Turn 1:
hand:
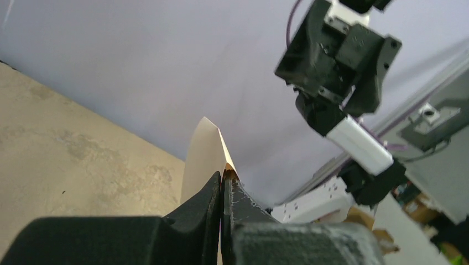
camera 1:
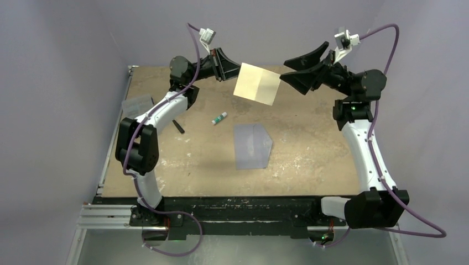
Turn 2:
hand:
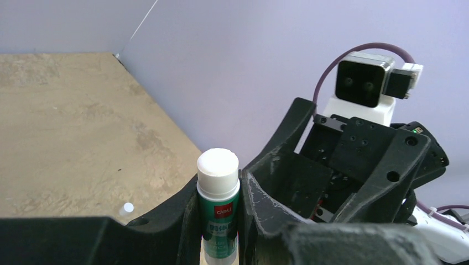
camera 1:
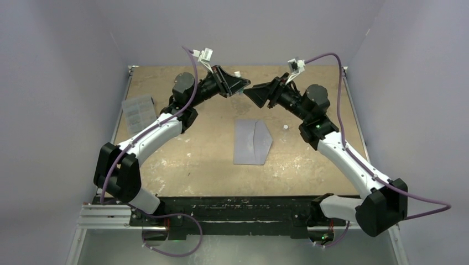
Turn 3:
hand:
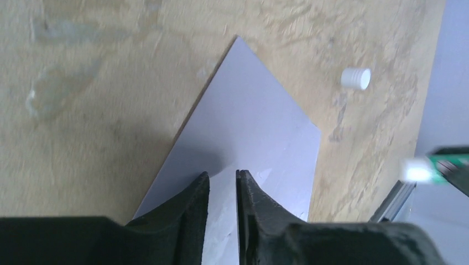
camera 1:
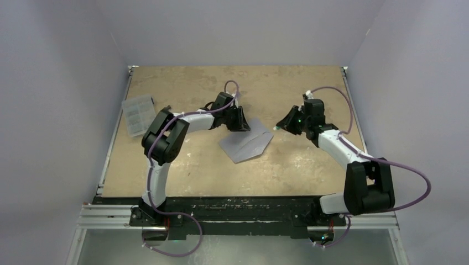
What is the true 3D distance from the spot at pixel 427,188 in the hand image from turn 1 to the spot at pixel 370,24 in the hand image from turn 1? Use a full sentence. The spot at pixel 427,188 in the hand image from turn 1 and the spot at pixel 370,24 in the hand image from turn 1 are 271.7 centimeters apart.
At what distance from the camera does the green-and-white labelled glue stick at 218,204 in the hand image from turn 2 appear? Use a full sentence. The estimated depth of the green-and-white labelled glue stick at 218,204 in the hand image from turn 2 from the camera is 10.4 centimeters.
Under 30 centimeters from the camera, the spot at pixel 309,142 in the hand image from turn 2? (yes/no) yes
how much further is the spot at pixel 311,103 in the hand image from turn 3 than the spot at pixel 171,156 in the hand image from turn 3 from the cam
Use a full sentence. From the camera, the spot at pixel 311,103 in the hand image from turn 3 is more distant than the spot at pixel 171,156 in the hand image from turn 3 by 8.0 centimeters.
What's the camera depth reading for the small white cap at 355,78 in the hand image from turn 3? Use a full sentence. The small white cap at 355,78 in the hand image from turn 3 lies at roughly 22.5 centimeters from the camera.
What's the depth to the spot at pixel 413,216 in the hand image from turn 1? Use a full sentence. From the lens, the spot at pixel 413,216 in the hand image from turn 1 is about 234.5 centimeters away.
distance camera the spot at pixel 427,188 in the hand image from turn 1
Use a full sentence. The camera is separated from the spot at pixel 427,188 in the hand image from turn 1 by 255.7 centimeters.
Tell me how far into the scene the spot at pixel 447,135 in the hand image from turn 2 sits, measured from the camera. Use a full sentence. Along the camera's viewing axis, the spot at pixel 447,135 in the hand image from turn 2 is 59.3 centimeters out.
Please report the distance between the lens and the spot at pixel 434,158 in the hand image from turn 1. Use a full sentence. From the look of it, the spot at pixel 434,158 in the hand image from turn 1 is 267.0 centimeters from the camera.
